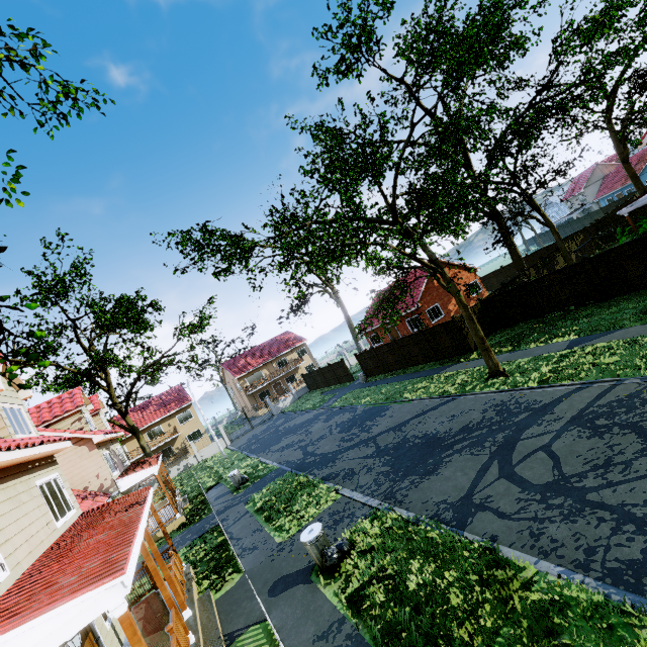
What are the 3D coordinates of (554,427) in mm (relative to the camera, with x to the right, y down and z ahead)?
(6555, 2940, 9180)

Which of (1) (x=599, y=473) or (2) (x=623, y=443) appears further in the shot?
(2) (x=623, y=443)

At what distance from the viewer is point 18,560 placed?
6496 millimetres

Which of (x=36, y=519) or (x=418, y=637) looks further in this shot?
(x=36, y=519)

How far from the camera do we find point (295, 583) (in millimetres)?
8406

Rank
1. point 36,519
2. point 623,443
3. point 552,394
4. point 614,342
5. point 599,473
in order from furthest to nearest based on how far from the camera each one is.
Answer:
1. point 614,342
2. point 552,394
3. point 36,519
4. point 623,443
5. point 599,473

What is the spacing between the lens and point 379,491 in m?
10.8

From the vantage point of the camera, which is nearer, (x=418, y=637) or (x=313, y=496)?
(x=418, y=637)

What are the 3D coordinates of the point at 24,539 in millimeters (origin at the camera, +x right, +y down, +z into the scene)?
(-6500, 4696, 7039)

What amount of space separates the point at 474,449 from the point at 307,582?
241 inches

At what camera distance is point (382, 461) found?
12.8 meters

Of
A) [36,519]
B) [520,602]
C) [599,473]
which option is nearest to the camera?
[520,602]

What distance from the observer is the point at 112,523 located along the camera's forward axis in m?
8.13

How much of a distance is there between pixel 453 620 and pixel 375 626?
4.93ft

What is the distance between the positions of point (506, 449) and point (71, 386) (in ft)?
124

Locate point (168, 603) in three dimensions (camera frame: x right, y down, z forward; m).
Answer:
(-3.63, 6.54, 7.57)

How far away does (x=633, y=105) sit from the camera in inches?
837

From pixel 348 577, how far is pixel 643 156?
6781cm

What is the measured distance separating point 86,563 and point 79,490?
13526 mm

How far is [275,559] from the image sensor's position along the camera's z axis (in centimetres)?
995

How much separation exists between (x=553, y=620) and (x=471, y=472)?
4.44 meters

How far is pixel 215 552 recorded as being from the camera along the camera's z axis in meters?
12.5

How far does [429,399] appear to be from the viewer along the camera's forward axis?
54.9 feet
